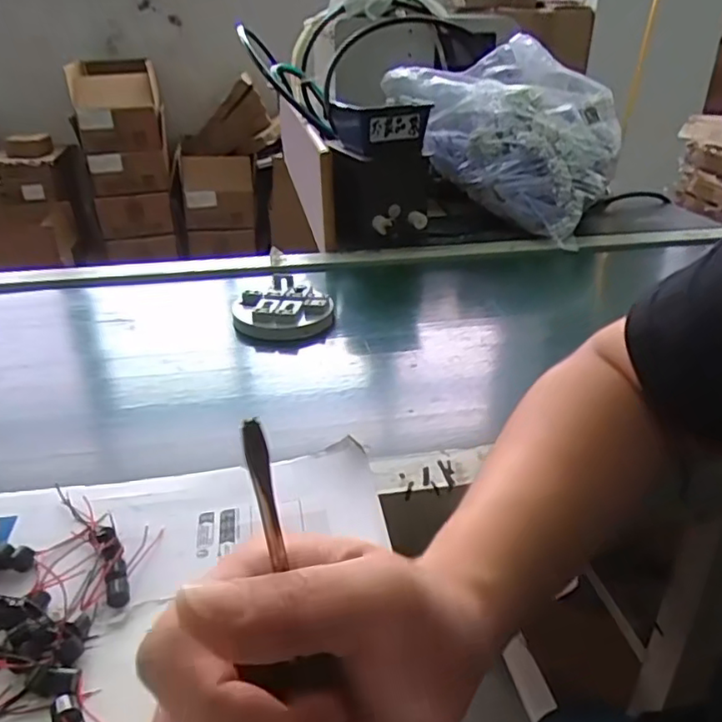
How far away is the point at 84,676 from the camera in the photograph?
29.6 centimetres

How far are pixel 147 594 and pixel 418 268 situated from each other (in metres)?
0.584

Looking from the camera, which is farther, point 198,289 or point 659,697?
point 198,289

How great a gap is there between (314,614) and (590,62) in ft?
8.892

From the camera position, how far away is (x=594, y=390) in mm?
337

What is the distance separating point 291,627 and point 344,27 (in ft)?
3.849

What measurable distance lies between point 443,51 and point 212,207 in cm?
139.5

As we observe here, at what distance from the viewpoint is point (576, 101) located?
3.281ft

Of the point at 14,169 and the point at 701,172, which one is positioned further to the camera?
the point at 14,169

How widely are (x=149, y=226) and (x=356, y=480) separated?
2.197 meters

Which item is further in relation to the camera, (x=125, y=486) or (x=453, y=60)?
(x=453, y=60)

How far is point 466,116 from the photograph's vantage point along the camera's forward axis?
983 mm

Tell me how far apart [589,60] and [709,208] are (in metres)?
1.450

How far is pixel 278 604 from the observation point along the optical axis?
0.155 meters

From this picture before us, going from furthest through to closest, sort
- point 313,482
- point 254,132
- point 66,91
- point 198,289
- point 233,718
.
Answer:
point 254,132
point 66,91
point 198,289
point 313,482
point 233,718

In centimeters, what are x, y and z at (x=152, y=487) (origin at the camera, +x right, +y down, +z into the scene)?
(-13.6, 8.2, 41.4)

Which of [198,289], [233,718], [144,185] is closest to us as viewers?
[233,718]

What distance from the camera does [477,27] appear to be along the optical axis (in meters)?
1.262

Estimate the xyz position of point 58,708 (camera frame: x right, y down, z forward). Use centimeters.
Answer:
(-13.0, 15.0, 27.3)

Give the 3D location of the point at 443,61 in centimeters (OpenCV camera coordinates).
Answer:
(16.2, -58.5, 123.7)

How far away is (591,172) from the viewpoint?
0.894m

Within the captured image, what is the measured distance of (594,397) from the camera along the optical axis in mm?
332

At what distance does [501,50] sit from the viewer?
3.508ft
